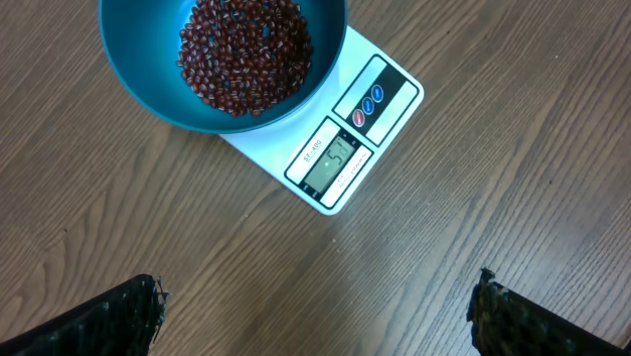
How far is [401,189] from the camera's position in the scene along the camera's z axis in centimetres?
31.6

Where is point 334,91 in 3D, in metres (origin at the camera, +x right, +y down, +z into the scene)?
(0.017, -0.079, 0.297)

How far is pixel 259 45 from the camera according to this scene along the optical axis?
277 millimetres

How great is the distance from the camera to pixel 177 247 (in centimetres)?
31.4

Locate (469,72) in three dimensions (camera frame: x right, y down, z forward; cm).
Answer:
(15.3, -10.5, 32.0)

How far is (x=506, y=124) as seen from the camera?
31.8 centimetres

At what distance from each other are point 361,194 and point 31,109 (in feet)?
1.093

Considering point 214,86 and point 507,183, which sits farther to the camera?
point 507,183

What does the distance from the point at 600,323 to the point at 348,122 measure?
0.312 meters

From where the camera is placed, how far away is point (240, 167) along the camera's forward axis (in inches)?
12.48

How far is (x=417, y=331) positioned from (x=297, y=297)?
0.394ft

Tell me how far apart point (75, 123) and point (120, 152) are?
53 millimetres

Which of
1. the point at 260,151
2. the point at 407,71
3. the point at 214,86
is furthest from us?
the point at 407,71

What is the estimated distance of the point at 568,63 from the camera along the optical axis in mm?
320

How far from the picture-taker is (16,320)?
0.313m

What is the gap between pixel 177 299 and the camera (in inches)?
12.31

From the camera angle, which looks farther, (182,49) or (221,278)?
(221,278)

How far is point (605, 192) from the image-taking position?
31.6cm

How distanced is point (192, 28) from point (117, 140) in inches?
5.23

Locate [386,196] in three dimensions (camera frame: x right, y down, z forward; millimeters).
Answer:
(69, 18, 316)

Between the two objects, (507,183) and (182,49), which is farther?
(507,183)

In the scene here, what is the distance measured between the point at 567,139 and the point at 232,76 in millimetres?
325

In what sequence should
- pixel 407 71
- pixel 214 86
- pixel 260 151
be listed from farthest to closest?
pixel 407 71 > pixel 260 151 > pixel 214 86
